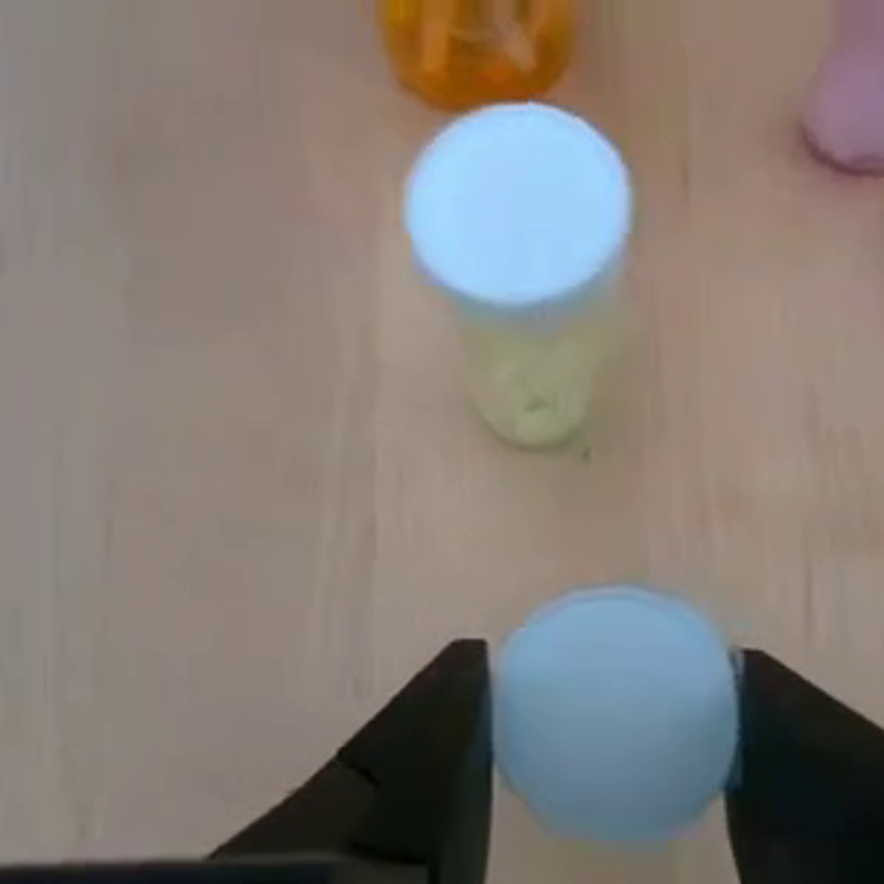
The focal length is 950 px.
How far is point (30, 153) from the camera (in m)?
0.187
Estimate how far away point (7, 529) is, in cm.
16.8
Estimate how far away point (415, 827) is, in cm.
6.8
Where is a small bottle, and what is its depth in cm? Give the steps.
Location: (517, 191)
Edges: (453, 303), (629, 233)
Apparent size = √((629 − 453)² + (303 − 233)²) = 189 px
Actual size ≈ 2.1 cm
Distance = focal length × actual size ÷ apparent size = 950 × 2.1 ÷ 189 = 10.6 cm
